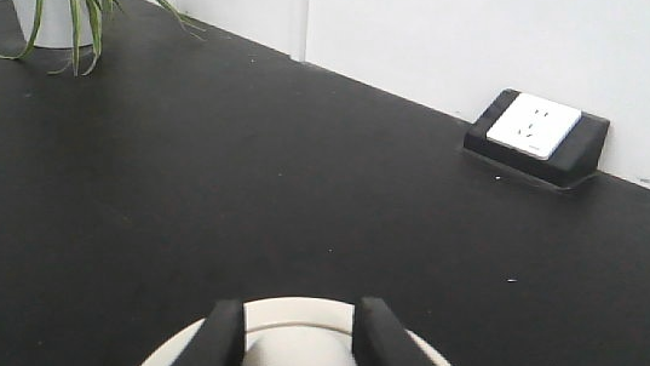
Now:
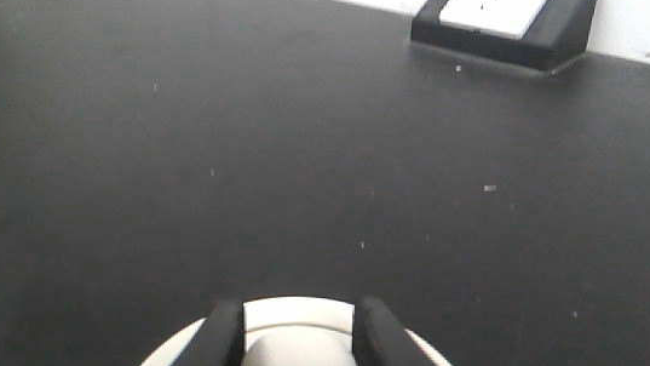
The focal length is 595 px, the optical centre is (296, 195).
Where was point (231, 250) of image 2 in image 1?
hidden
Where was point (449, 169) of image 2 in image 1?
[487, 261]
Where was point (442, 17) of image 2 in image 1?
[488, 135]
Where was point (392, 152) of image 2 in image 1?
[448, 244]
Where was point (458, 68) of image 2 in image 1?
[497, 177]
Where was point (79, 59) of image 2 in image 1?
[219, 143]
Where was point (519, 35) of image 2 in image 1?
[545, 158]
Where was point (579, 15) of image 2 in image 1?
[591, 147]
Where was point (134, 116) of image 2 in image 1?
[269, 198]
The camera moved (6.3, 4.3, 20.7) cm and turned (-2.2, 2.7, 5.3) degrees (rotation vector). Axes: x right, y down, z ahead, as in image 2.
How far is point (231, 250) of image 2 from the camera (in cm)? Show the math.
Match in image 1: hidden, so can't triangulate
Estimated depth ≈ 31.7 cm
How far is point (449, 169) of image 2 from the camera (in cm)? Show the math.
Match in image 1: (487, 261)
Lens distortion: small
Without the rotation = (487, 261) rotated by (2.2, -2.7, -5.3) degrees = (460, 221)
Parallax in y = 221 − 169 = 52 px
Pixels from centre = 221 − 195 = 26 px
Depth = (focal length × move down − pixels from centre × move ahead) ÷ parallax = (595 × 4.3 − 26 × 20.7) ÷ 52 = (2558.5 − 538.2) ÷ 52 = 2020.3 ÷ 52 = 38.9 cm
